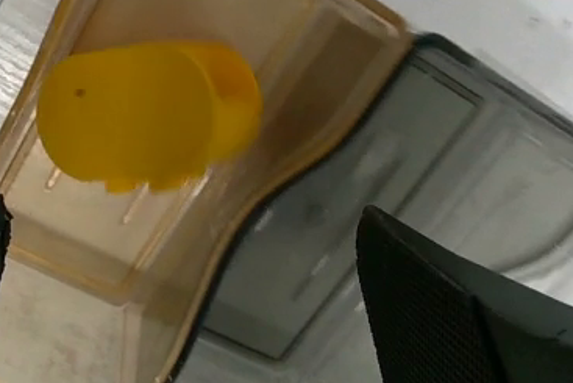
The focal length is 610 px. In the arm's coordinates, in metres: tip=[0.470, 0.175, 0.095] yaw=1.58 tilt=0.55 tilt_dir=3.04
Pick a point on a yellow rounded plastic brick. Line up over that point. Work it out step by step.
Yellow rounded plastic brick: at (139, 114)
Where the gripper would land: (175, 164)
Gap right in the image ≈ -0.010 m
Gap up in the image ≈ 0.015 m
Image right, in the arm's axes = (cos(yaw), sin(yaw)) = (cos(1.58), sin(1.58)) = (-0.009, 1.000)
Image up, in the arm's axes = (-sin(yaw), cos(yaw)) = (-1.000, -0.009)
Move = gap right · image right + gap up · image up = -0.010 · (-0.009, 1.000) + 0.015 · (-1.000, -0.009) = (-0.015, -0.010) m
Goal = tip + move = (0.470, 0.175) + (-0.015, -0.010) = (0.455, 0.165) m
Distance to move = √((-0.015)² + (-0.010)²) = 0.018 m
Lined up to begin with (within 0.02 m)? 0.018 < 0.02, so yes
